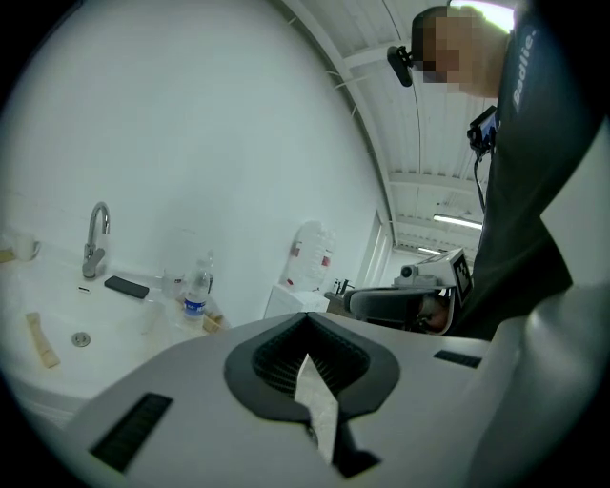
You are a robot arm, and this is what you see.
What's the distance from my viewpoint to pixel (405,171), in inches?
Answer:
It's roughly 84.0 inches from the lens.
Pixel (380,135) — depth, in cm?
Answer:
Looks like 166.1 centimeters.
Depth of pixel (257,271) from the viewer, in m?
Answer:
0.831 meters from the camera.
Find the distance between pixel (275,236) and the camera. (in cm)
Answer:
Looks like 89.0 centimeters.
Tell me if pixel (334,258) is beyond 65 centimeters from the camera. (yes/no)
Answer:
yes
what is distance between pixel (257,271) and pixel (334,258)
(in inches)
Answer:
Approximately 38.2 inches.
